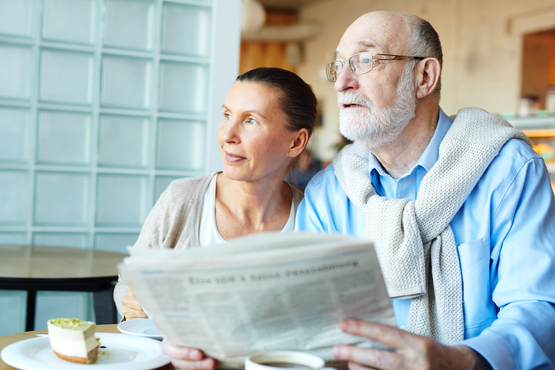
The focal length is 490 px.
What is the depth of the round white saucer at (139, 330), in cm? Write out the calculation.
Opposite edges: (117, 326), (161, 335)
True size ≈ 9.0 cm
Size in pixels = √((161 - 117)² + (335 - 326)²) = 45 px
Depth = focal length × true size / size in pixels = 490 × 9.0 / 45 = 98.0 cm
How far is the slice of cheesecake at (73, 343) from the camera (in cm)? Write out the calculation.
Opposite edges: (50, 342), (99, 343)
True size ≈ 8.0 cm
Size in pixels = √((99 - 50)² + (343 - 342)²) = 49 px
Depth = focal length × true size / size in pixels = 490 × 8.0 / 49 = 80.0 cm
